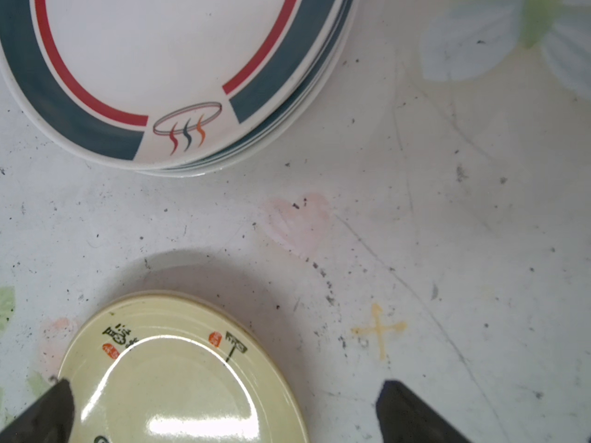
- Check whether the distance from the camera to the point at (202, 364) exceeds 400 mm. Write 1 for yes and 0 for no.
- 0
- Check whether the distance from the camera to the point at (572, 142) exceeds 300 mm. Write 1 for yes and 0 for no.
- 0
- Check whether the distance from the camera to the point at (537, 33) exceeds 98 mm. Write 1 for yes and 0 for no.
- 1
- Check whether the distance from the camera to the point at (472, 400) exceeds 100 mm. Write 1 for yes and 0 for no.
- 1
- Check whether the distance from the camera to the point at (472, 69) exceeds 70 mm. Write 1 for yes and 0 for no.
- 1
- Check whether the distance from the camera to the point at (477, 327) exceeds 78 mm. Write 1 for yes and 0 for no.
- 1
